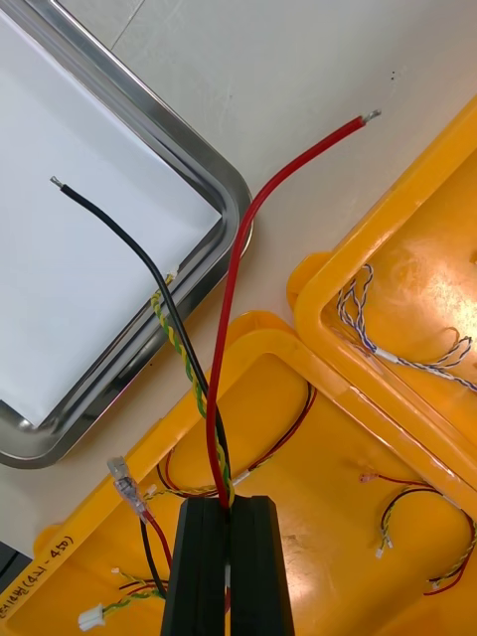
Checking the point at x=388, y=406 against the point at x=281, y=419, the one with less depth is the point at x=388, y=406.
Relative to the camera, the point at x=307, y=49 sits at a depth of 236 mm.
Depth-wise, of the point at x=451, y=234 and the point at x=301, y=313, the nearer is the point at x=301, y=313.
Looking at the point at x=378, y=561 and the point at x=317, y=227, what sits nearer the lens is the point at x=317, y=227.
